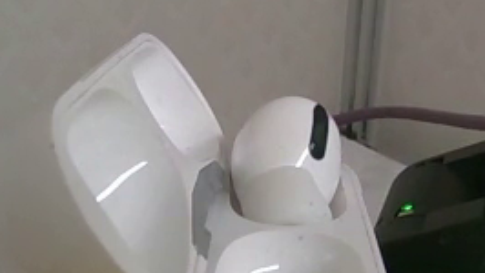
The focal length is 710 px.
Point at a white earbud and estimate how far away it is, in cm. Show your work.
Position in the image: (287, 150)
Edges: (232, 160), (340, 160)
Span in the image = 340 - 232 = 108 px
True span ≈ 1.4 cm
Depth = focal length * true span / span in the image = 710 * 1.4 / 108 = 9.2 cm
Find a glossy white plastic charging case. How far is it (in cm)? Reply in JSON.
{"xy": [121, 224], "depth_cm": 6.1}
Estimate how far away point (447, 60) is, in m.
0.860
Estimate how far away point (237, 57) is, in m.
0.786
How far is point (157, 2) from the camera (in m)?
0.676
